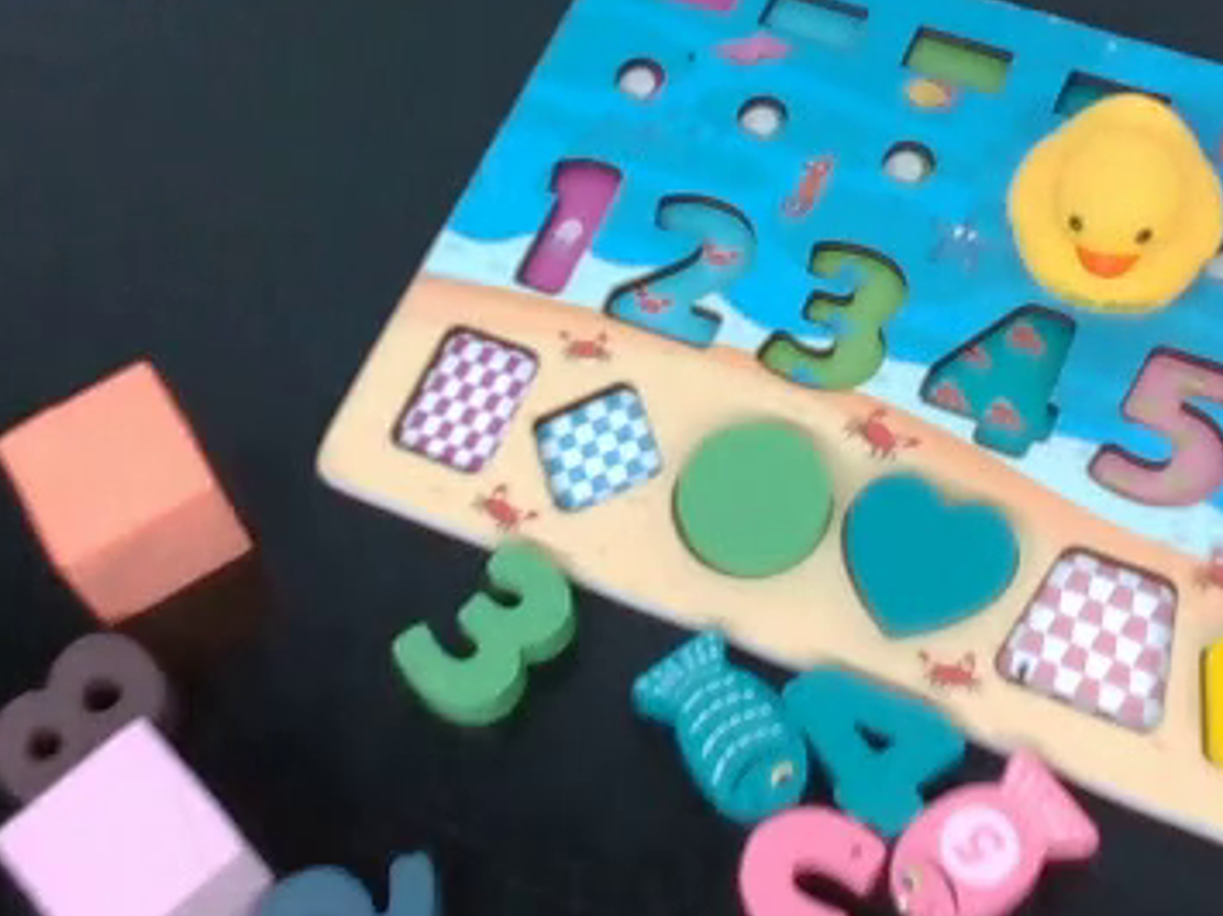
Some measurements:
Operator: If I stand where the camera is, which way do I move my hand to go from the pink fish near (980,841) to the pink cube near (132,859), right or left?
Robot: left
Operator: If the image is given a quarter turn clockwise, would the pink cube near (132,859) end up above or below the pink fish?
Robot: above
